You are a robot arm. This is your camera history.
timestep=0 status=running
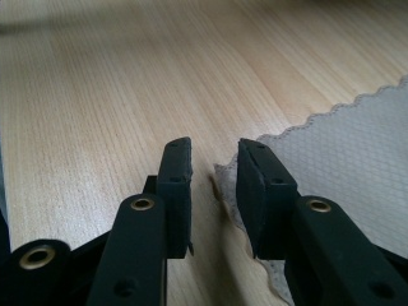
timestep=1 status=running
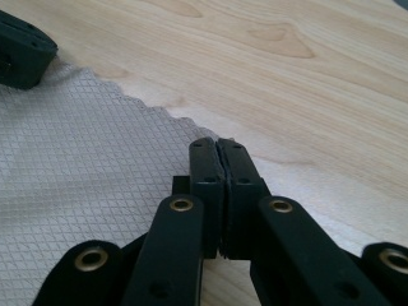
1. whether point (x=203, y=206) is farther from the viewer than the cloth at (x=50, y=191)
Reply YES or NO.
NO.
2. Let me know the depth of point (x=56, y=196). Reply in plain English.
11.0cm from the camera.
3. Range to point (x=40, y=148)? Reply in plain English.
Its depth is about 11.8cm.
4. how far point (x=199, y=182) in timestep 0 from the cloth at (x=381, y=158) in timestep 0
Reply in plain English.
About 7.9cm apart.
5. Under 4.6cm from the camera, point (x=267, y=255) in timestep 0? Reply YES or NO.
NO.
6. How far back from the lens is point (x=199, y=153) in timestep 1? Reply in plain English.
9.0cm.
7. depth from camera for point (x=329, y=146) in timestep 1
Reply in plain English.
Looks like 13.0cm.
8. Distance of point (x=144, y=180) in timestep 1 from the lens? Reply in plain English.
The depth is 9.9cm.
